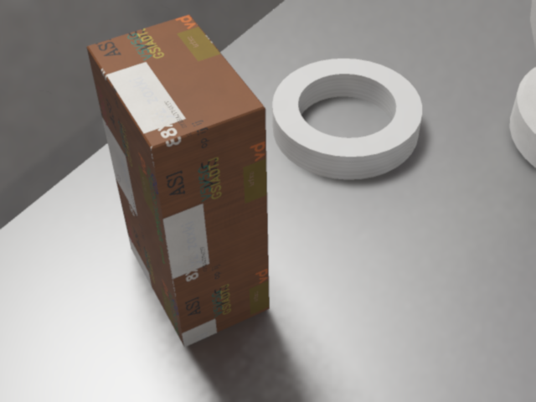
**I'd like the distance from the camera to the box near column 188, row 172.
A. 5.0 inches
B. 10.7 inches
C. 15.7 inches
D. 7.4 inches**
C. 15.7 inches

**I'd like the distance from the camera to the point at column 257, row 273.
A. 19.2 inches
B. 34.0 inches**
A. 19.2 inches

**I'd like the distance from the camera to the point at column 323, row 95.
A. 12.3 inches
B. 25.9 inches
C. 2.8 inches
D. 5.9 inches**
B. 25.9 inches

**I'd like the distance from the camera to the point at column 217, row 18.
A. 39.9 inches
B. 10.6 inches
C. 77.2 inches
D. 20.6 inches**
A. 39.9 inches

